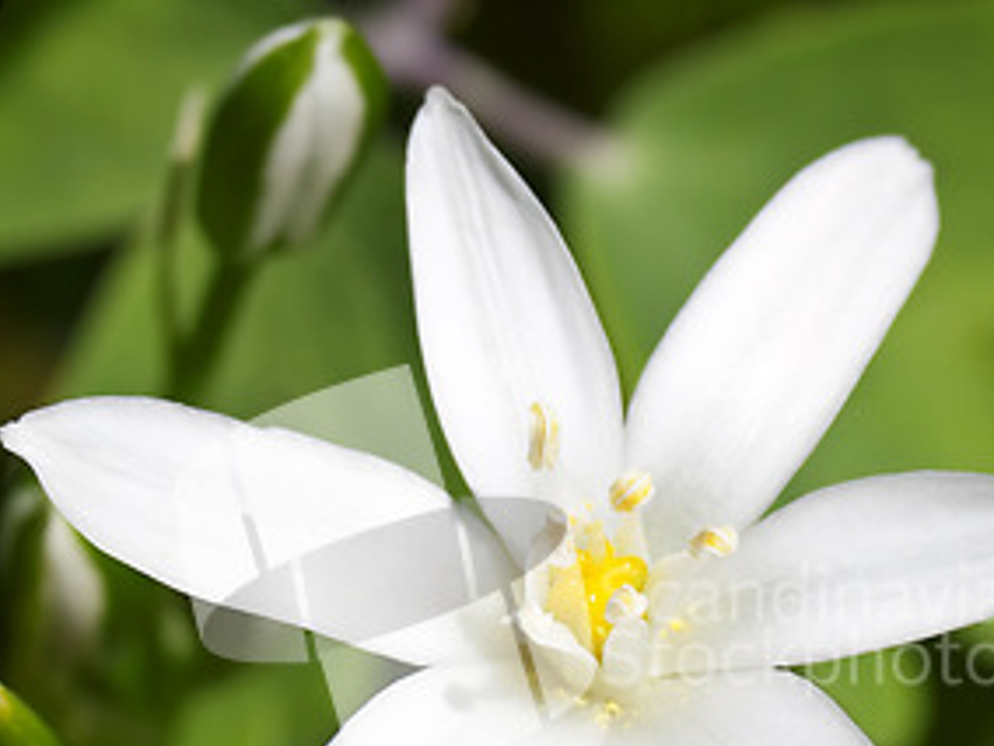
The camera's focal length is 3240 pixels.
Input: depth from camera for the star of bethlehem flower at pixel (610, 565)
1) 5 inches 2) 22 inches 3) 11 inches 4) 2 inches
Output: 1
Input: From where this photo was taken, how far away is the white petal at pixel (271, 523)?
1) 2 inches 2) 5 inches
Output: 2
